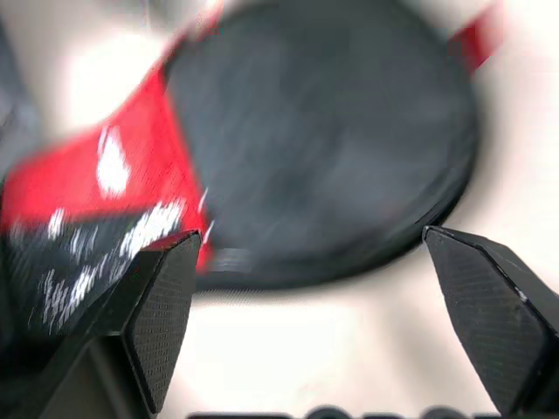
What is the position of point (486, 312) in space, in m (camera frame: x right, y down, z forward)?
(0.047, 0.023, 0.075)

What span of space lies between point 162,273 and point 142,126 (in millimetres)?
160

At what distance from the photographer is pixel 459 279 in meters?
0.09

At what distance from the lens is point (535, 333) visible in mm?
61

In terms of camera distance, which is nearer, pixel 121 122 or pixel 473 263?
pixel 473 263

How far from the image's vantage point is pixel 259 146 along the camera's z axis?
19.4 centimetres

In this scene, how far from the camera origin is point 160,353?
7.2cm

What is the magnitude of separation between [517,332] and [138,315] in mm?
72

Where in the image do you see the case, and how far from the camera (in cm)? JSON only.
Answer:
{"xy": [323, 148], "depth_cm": 18.5}

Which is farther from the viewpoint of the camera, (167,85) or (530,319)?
(167,85)

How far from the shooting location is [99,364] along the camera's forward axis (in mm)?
58

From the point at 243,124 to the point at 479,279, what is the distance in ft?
0.50

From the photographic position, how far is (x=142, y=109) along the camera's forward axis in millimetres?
212

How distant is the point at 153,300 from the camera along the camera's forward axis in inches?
2.71

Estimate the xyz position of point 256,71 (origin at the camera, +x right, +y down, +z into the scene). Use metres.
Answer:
(-0.011, -0.081, 0.202)

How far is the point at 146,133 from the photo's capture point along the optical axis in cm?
20.8
